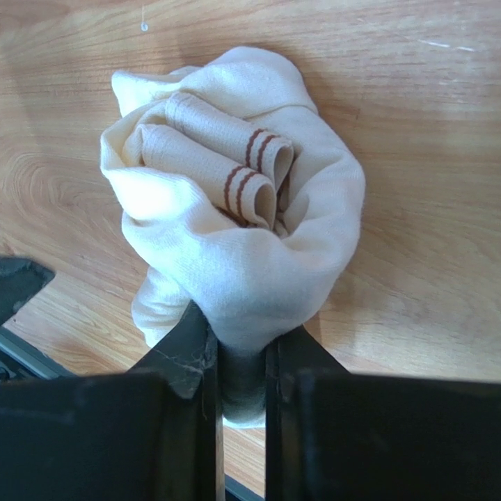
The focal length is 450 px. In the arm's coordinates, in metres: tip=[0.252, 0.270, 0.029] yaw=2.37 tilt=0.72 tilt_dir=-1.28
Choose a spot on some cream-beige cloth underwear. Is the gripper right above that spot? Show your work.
Cream-beige cloth underwear: pixel (241, 198)
Where the gripper would land: (283, 273)
Error right in the picture ≈ 0.011 m (measured parallel to the ground, though from here the point appears left of the landing spot)
Error up in the picture ≈ 0.047 m
Picture right, in the arm's axes = (cos(yaw), sin(yaw)) = (cos(2.37), sin(2.37)) = (-0.717, 0.697)
Picture up, in the arm's axes = (-sin(yaw), cos(yaw)) = (-0.697, -0.717)
Move = error right * picture right + error up * picture up = 0.011 * (-0.717, 0.697) + 0.047 * (-0.697, -0.717) = (-0.041, -0.026) m
Goal = tip + move = (0.252, 0.270) + (-0.041, -0.026) = (0.211, 0.244) m
Distance to move = sqrt((-0.041)^2 + (-0.026)^2) = 0.049 m
Lined up (within 0.02 m)? 0.049 >= 0.02, so no
